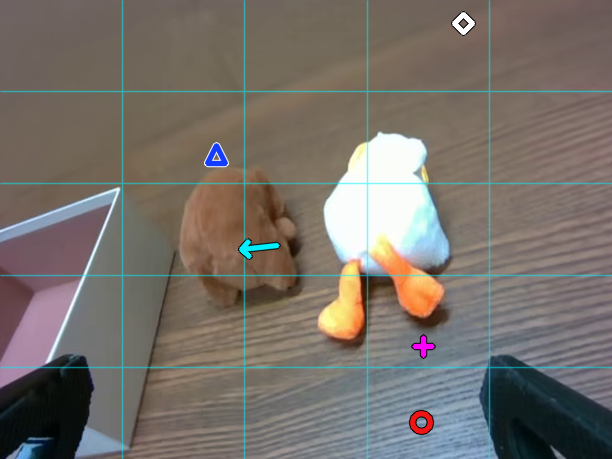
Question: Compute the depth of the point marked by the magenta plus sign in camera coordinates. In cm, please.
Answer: 26.5 centimeters

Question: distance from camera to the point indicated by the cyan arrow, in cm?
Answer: 29.2 centimeters

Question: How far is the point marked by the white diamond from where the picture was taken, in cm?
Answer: 53.6 centimeters

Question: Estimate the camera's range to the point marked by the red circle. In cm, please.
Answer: 23.5 centimeters

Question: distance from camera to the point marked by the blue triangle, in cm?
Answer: 52.4 centimeters

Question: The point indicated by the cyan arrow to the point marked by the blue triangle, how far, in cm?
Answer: 26.6 centimeters

